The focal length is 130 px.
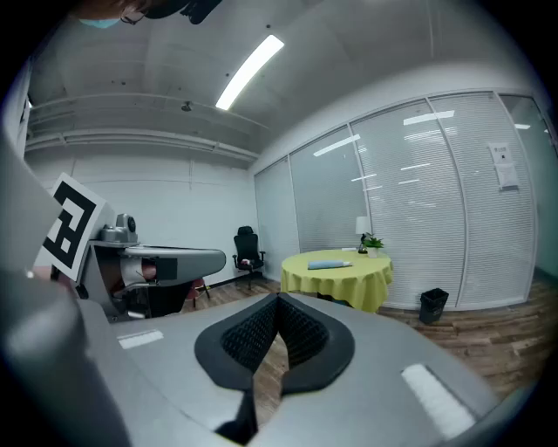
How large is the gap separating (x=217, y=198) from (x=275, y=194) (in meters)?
1.213

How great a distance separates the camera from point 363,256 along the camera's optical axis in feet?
3.599

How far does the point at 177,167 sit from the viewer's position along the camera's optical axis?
6.878ft

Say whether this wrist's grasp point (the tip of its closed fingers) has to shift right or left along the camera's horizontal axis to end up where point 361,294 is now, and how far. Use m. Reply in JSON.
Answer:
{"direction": "right", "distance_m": 0.516}

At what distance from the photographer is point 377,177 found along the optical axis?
126.7 centimetres

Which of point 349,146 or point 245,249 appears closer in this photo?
point 349,146

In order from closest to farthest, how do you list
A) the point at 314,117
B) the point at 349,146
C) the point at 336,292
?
the point at 336,292
the point at 349,146
the point at 314,117

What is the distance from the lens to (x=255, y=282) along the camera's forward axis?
99.95 inches

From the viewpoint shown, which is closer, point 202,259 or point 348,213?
point 202,259

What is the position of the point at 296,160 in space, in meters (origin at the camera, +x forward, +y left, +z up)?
(2.092, -0.282, 1.093)

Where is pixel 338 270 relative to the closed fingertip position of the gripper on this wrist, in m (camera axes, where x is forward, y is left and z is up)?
(0.754, -0.427, -0.268)

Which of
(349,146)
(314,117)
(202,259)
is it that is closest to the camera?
(202,259)

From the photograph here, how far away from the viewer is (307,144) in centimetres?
190.3

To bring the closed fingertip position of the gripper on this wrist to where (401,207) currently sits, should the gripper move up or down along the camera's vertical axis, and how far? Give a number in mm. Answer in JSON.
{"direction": "up", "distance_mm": 241}

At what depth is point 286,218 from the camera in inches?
91.07

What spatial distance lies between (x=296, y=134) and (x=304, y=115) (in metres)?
0.360

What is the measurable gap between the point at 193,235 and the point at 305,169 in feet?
7.576

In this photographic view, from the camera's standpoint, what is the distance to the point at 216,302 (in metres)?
1.778

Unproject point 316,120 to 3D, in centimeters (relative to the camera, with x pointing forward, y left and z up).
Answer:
(172.6, -59.4, 164.1)

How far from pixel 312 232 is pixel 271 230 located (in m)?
0.924

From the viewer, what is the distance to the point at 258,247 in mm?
2942

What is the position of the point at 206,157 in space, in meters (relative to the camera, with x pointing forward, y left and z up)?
(2.477, 1.591, 1.464)

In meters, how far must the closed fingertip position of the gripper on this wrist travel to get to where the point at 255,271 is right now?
3.064

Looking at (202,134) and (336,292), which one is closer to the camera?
(336,292)

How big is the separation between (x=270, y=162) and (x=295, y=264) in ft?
6.941

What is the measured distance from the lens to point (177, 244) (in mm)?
2030

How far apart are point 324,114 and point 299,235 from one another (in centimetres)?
195.9
